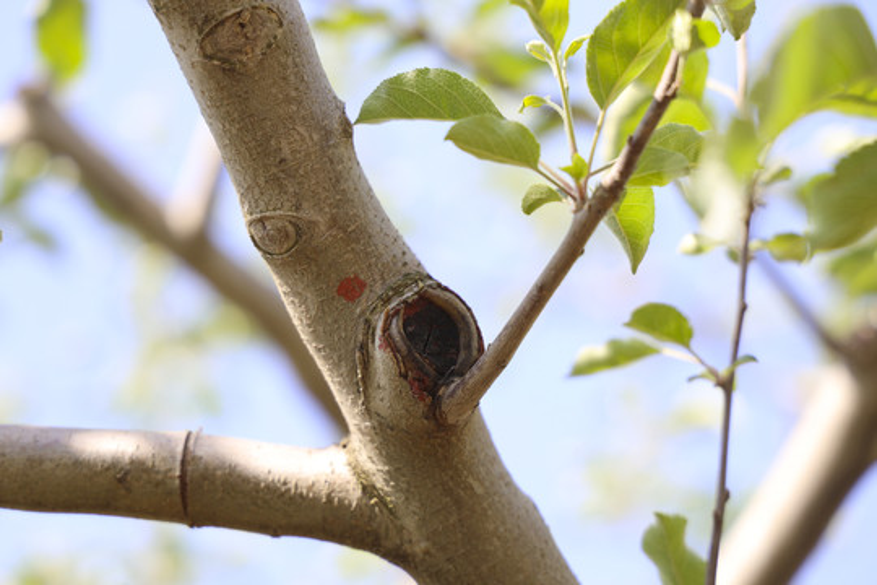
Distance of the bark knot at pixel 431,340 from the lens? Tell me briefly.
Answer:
45.7 cm, roughly.
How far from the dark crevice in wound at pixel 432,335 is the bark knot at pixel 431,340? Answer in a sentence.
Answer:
That's roughly 0.2 cm.
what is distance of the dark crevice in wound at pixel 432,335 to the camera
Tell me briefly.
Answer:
45.8 cm from the camera.
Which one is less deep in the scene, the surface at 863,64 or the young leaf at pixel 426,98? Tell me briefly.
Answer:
The surface at 863,64, I think.
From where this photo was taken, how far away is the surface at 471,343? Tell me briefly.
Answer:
Roughly 44.9 cm.
